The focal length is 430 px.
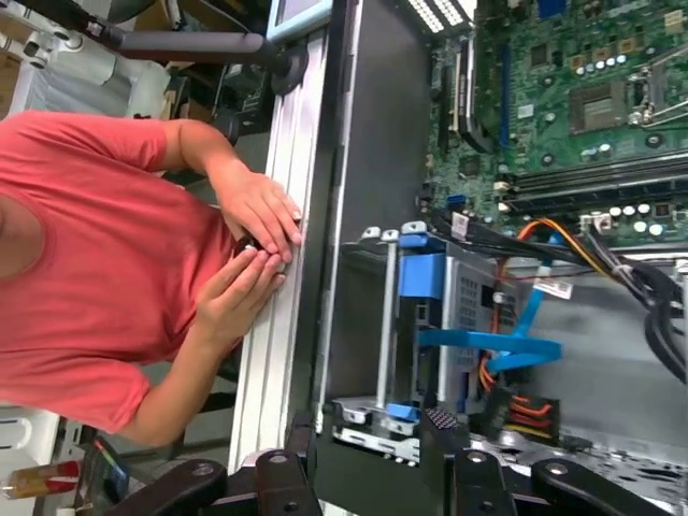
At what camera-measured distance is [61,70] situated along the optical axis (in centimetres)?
230.8

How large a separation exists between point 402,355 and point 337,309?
0.06 m

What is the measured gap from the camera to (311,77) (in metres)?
0.64

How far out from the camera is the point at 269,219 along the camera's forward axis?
22.68 inches

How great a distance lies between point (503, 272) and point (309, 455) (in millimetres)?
246

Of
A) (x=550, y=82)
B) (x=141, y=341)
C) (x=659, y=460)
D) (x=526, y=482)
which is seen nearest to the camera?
(x=526, y=482)

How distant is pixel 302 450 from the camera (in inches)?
4.70

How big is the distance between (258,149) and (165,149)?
4.669ft

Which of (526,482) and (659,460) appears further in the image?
(659,460)

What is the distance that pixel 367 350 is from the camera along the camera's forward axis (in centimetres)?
35.5

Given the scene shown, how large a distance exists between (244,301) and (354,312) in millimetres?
257

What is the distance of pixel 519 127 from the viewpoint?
39.2cm

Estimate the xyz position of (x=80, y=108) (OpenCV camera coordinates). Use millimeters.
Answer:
(-1588, -947, 2551)

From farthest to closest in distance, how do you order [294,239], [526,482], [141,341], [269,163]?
[141,341] → [269,163] → [294,239] → [526,482]

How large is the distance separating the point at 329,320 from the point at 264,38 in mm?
505

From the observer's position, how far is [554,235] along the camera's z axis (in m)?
0.32

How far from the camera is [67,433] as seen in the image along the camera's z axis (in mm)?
2779

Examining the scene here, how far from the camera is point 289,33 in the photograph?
65.3 centimetres

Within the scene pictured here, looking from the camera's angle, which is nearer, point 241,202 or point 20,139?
point 241,202

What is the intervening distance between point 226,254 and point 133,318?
208mm

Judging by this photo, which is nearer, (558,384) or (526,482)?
(526,482)

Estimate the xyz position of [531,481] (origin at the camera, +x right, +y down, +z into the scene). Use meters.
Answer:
(0.049, 0.056, 0.109)

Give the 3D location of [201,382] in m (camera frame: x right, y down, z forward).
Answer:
(-0.219, 0.184, 0.662)
